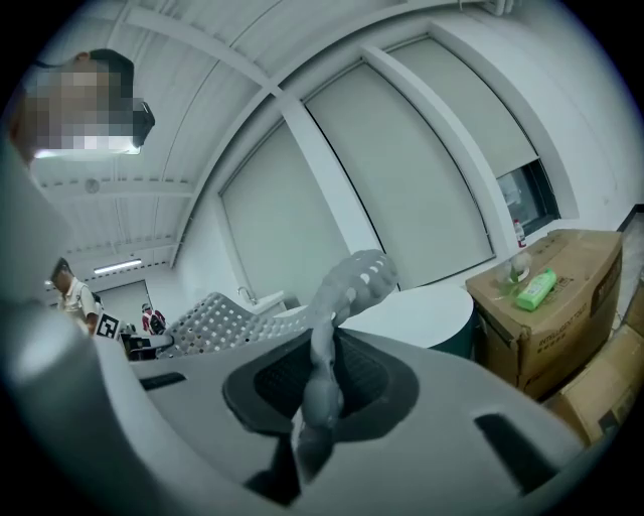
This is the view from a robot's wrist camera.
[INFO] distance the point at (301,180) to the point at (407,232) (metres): 1.03
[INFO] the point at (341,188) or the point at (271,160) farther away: point at (271,160)
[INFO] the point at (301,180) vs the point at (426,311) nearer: point at (426,311)
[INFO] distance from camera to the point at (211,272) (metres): 2.21
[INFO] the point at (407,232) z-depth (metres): 1.04
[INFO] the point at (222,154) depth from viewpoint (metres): 1.61
